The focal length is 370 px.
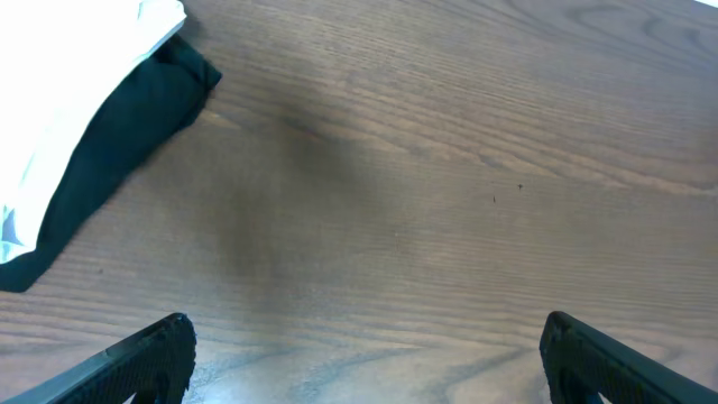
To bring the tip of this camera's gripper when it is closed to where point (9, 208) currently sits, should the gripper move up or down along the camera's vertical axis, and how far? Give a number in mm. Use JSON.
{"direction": "up", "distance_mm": 31}

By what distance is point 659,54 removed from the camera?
521 mm

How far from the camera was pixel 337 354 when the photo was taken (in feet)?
0.971

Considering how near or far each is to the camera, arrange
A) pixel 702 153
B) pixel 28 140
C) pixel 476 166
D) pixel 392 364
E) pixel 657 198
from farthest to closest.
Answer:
pixel 702 153
pixel 657 198
pixel 476 166
pixel 392 364
pixel 28 140

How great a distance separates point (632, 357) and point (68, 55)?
30.7 cm

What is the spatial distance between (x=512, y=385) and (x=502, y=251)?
4.79 inches

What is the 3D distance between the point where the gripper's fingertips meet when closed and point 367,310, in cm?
22.5

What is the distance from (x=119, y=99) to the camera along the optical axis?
0.786 ft

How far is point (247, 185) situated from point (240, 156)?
28mm

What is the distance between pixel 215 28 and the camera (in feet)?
1.138

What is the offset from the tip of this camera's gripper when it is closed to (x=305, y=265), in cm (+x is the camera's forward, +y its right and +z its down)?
(21.3, -4.7, 1.9)

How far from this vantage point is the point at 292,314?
295 mm

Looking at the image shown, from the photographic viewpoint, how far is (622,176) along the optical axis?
1.426 ft

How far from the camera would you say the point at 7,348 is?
0.242 metres

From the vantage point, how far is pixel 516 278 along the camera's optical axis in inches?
14.13

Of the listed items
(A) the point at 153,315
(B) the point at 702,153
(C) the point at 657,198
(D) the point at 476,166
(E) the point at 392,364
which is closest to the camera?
(A) the point at 153,315

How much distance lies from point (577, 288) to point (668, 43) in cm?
42.9

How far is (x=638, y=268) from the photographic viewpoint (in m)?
0.403

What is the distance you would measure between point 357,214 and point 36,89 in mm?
237

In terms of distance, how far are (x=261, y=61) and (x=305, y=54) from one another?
4.4cm

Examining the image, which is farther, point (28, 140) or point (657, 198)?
point (657, 198)

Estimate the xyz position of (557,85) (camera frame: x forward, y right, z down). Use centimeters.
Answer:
(44.8, 24.1, -14.5)

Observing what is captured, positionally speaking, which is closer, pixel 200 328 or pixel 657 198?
pixel 200 328

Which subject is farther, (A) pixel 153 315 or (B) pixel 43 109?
(A) pixel 153 315

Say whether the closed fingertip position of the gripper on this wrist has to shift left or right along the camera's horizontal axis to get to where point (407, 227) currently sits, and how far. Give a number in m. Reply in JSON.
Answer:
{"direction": "right", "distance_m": 0.044}

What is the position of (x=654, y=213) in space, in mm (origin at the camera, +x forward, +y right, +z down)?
(432, 351, 13)

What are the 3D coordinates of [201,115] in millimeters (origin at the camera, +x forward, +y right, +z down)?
(320, -142, -77)
